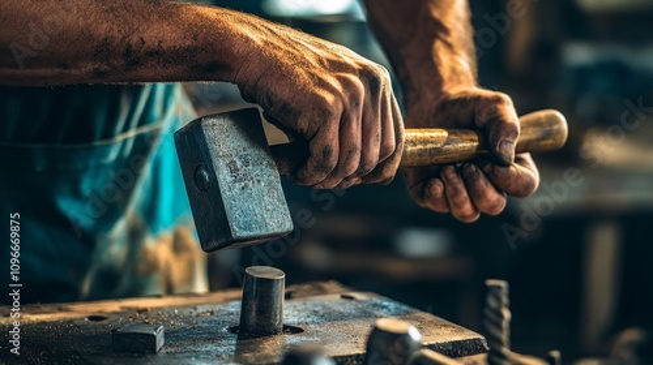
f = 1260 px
Tip to tip, the metal cylinder on workbench at pixel column 263, row 301 measures about 0.07 meters.
Measured across, the wooden hammer handle at pixel column 453, row 144 comes to 0.03 meters.
Width-wise, the metal cylinder on workbench at pixel column 263, row 301 comes in at 0.04 meters.
